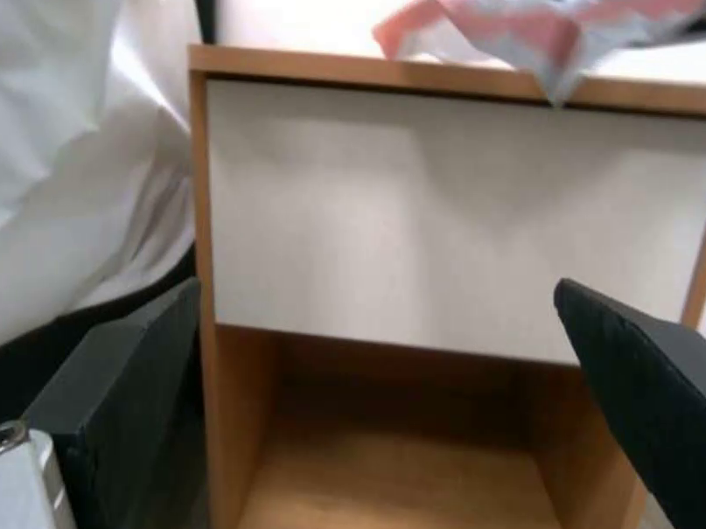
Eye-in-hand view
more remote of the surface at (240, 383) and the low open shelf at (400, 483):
the low open shelf at (400, 483)
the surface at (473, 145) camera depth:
283 mm
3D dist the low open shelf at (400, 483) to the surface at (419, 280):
299 mm
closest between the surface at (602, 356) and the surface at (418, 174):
the surface at (602, 356)
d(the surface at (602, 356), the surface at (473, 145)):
193 mm
